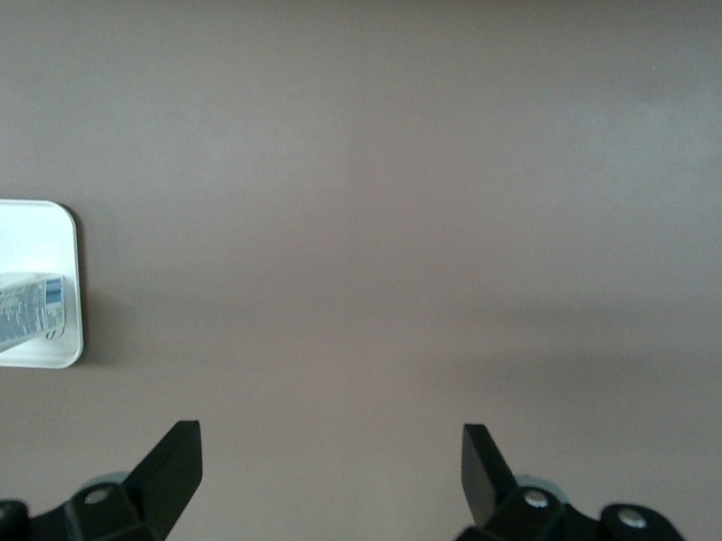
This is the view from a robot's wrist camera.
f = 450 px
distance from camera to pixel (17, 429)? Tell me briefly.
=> The estimated depth of pixel (17, 429) from the camera is 614 mm.
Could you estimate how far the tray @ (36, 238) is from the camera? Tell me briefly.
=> The z-distance from the camera to the tray @ (36, 238) is 569 mm.
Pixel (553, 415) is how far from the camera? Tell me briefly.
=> In this image, the depth of pixel (553, 415) is roughly 573 mm.
